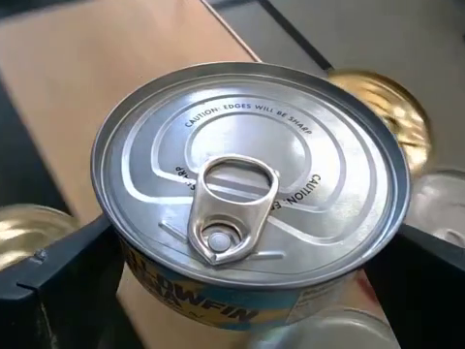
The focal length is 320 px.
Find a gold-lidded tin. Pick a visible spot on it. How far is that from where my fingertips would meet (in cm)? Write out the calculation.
Where the fingertips would meet: at (249, 228), depth ≈ 10.9 cm
Gold-lidded tin: at (389, 107), depth ≈ 21.5 cm
Forward = object depth - fingertip depth = 21.5 - 10.9 = 10.6 cm
Right of the fingertips ≈ 10.7 cm
Down from the fingertips ≈ -6.5 cm
Total distance = √(forward² + right² + down²) = √(10.6² + 10.7² + (-6.5)²) = 16.4 cm
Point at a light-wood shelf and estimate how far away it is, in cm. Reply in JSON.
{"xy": [94, 92], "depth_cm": 25.8}
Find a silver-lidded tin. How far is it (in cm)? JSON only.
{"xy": [251, 199], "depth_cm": 8.1}
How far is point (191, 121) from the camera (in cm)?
9.8
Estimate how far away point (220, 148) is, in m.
0.09
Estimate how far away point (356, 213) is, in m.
0.08
